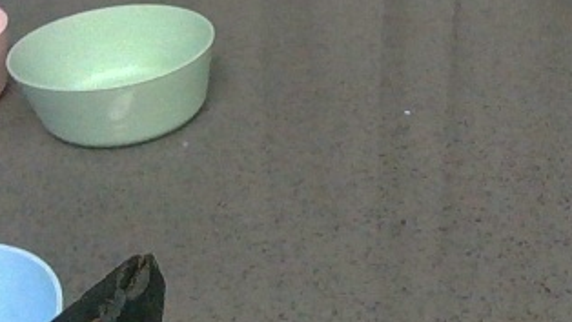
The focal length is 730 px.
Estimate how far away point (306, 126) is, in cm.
43.1
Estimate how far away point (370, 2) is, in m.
0.60
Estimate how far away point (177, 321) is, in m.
0.30
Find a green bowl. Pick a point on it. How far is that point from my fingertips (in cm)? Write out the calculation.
Where the fingertips would meet: at (433, 269), depth ≈ 10.0 cm
Green bowl: at (143, 90), depth ≈ 38.7 cm
Ahead = object depth - fingertip depth = 38.7 - 10.0 = 28.7 cm
Right of the fingertips ≈ -13.2 cm
Down from the fingertips ≈ -3.1 cm
Distance = √(ahead² + right² + down²) = √(28.7² + (-13.2)² + (-3.1)²) = 31.7 cm
